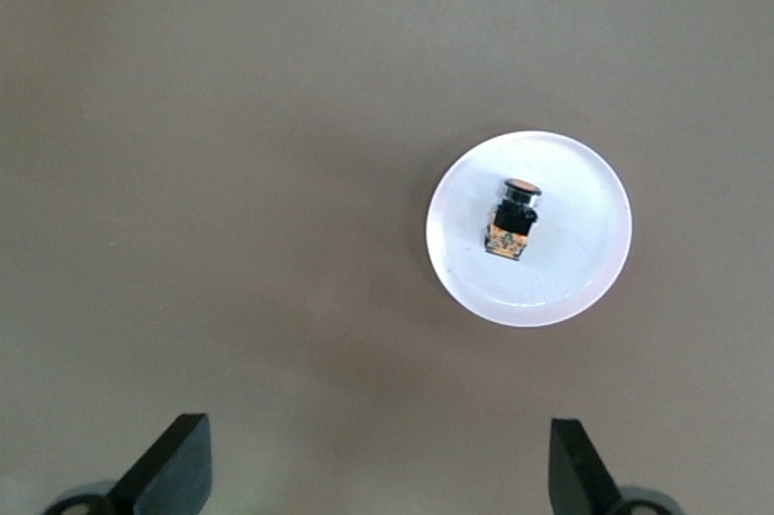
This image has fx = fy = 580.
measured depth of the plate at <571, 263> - 55 centimeters
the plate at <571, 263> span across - 19 centimeters
